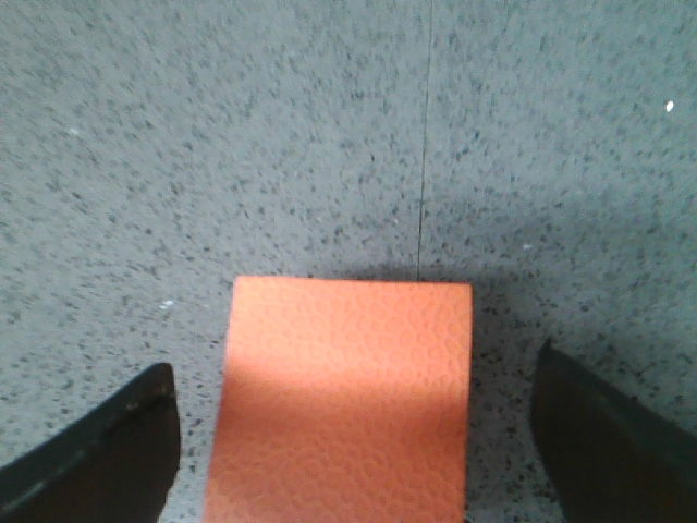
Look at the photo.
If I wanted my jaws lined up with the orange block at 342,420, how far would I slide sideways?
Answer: 0.4 cm left.
